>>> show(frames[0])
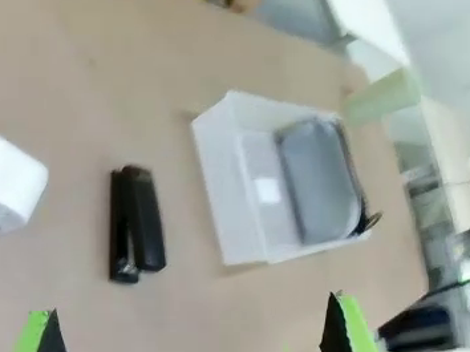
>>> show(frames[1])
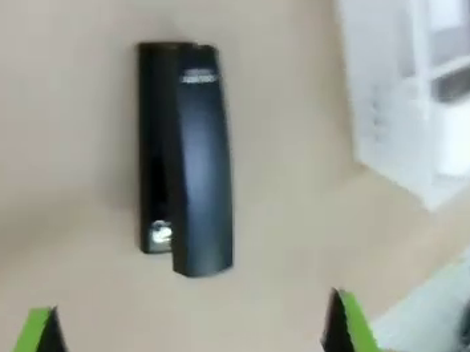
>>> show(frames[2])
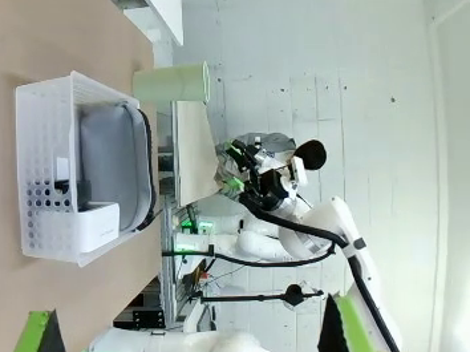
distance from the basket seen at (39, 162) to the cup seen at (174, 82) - 530 mm
